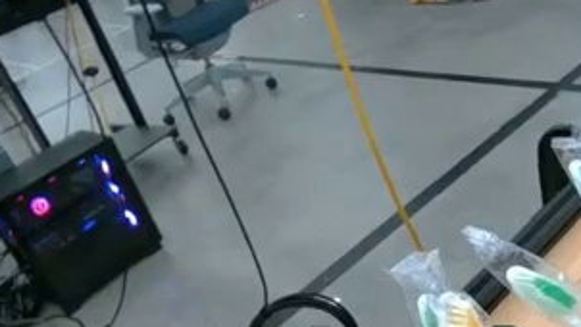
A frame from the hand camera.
Question: Is point column 395, row 125 or is point column 227, row 106 the farther one from the camera? Use a full sentence.
Answer: Looking at point column 395, row 125 and point column 227, row 106, the one further back is point column 227, row 106.

Question: How far into the scene is point column 227, row 266, counting from the camera? No need to be exact. Use a full sentence.
Answer: The camera is separated from point column 227, row 266 by 2.2 meters.

Question: Depth reading at point column 337, row 189? No need to be exact. Use a full sentence.
Answer: Seen from the camera, point column 337, row 189 lies at a depth of 2.4 meters.

Question: What is the depth separation between point column 424, row 222 and point column 376, row 25, the farther of the two? No need to be exact. Use a full sentence.
Answer: Compared with point column 424, row 222, point column 376, row 25 is farther from the lens by 2.1 meters.

Question: For this image, is point column 306, row 287 less than 0.9 meters away from the camera?
Answer: no

Question: how far away is point column 337, row 189 from point column 424, row 222
No need to be exact. Use a full sentence.
Answer: Measured point to point, point column 424, row 222 and point column 337, row 189 are 0.5 meters apart.

